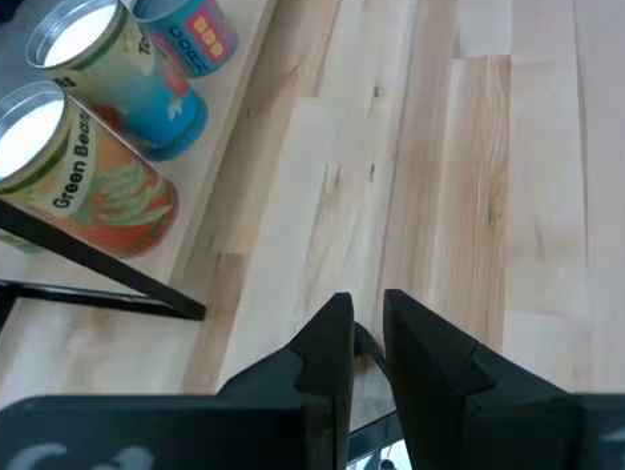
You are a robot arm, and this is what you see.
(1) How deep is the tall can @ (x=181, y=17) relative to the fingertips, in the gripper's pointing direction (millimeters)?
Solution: About 258 mm, forward only.
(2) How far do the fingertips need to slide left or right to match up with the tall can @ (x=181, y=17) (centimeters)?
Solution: Just about 11.9 cm left.
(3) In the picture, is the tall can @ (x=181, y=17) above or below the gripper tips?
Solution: In the picture, the tall can @ (x=181, y=17) is above the gripper tips.
